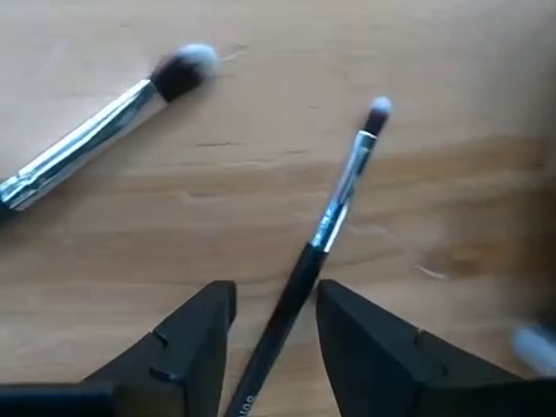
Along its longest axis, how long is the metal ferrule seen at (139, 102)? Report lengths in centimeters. 3.9 cm.
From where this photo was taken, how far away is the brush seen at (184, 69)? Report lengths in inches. 3.3 in.
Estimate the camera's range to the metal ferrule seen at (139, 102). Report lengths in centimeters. 8.3 cm.
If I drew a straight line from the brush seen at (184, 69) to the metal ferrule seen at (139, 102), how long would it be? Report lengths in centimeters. 1.1 cm.
